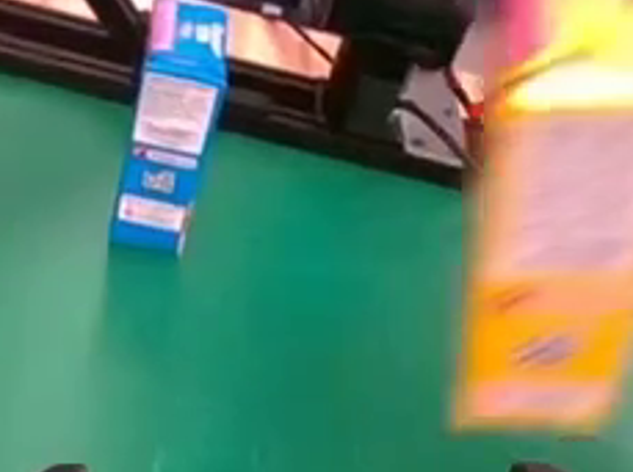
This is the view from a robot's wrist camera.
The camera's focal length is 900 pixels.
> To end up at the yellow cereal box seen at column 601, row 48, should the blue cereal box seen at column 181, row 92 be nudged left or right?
Right.
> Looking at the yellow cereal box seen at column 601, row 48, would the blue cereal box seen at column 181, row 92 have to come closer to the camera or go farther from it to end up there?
Closer.
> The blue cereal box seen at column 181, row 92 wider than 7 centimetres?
No.
